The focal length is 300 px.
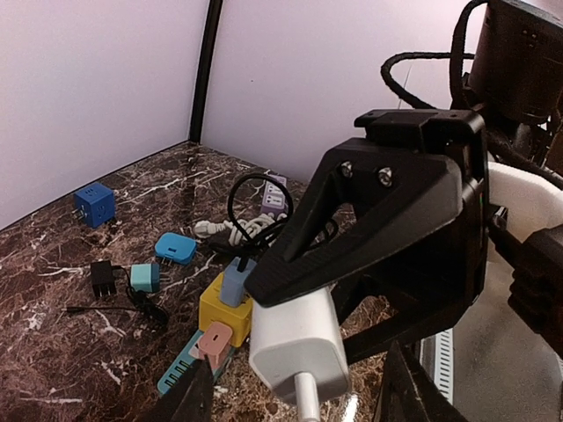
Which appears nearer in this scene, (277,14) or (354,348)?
(354,348)

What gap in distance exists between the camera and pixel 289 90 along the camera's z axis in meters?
0.829

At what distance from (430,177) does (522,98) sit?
0.096 metres

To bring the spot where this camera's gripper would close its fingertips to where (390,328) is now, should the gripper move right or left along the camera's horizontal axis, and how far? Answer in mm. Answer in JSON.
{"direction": "right", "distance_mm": 47}

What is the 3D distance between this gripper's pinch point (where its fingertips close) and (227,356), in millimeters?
286

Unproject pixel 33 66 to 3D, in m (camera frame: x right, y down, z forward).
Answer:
(-0.451, -0.274, 0.394)

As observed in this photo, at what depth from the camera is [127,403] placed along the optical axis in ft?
0.902

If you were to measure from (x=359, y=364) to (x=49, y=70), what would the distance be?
75.2 cm

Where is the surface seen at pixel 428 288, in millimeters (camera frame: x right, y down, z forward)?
(73, 36, 128)

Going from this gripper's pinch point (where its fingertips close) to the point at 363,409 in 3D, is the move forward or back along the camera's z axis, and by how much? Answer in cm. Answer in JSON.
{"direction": "back", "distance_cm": 2.7}

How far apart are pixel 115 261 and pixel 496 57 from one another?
53.7cm

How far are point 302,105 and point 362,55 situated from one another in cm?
22.7

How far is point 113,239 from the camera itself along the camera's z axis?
495 millimetres

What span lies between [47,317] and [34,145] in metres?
0.358

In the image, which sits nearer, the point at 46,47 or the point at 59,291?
the point at 59,291

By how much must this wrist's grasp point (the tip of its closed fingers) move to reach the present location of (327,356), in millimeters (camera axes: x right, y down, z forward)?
(14, -11, -9)

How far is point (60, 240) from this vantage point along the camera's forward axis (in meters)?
0.453

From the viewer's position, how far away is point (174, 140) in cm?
92.4

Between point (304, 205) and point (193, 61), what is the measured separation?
0.899 metres

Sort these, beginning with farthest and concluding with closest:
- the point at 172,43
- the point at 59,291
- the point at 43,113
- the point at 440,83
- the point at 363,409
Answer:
the point at 172,43 > the point at 440,83 > the point at 43,113 > the point at 59,291 > the point at 363,409

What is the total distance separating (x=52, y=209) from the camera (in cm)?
51.2

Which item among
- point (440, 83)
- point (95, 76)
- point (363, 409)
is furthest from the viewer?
point (440, 83)

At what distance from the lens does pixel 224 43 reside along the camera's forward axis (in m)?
0.839

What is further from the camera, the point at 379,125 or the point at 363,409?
the point at 379,125

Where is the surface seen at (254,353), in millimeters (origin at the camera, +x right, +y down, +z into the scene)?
(-6, 42, 83)

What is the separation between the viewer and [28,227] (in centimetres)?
45.1

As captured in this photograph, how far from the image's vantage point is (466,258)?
10.8cm
